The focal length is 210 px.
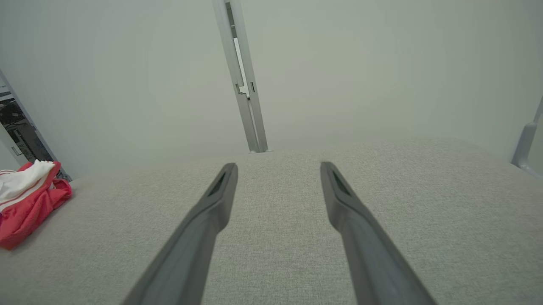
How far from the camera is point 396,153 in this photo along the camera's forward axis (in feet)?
1.319

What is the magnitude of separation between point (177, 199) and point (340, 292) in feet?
0.967

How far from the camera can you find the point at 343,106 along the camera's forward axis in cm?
71.0

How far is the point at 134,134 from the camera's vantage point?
33.61 inches

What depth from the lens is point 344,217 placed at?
0.081m

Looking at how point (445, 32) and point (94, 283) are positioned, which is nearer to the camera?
point (94, 283)

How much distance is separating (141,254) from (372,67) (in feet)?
2.400

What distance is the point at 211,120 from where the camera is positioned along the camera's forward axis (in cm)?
78.9

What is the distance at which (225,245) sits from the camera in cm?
26.7

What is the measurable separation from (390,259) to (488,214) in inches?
11.73

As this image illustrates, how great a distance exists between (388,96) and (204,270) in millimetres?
766

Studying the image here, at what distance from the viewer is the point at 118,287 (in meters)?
0.241

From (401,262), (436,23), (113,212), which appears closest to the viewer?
(401,262)

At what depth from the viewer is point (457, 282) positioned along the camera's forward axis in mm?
188

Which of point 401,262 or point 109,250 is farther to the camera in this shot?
point 109,250

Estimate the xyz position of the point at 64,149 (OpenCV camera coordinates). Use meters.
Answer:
(-0.950, -0.013, 0.927)

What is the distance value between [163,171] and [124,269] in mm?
274

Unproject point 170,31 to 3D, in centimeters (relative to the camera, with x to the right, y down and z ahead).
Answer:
(-32.8, -38.8, 66.6)

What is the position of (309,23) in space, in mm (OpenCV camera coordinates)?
(111, -379, 614)

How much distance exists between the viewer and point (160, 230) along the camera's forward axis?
12.18 inches

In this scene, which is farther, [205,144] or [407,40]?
[205,144]

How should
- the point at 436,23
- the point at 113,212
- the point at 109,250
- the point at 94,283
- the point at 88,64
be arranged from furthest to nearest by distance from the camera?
the point at 88,64 → the point at 436,23 → the point at 113,212 → the point at 109,250 → the point at 94,283

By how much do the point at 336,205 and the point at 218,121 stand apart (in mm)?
752
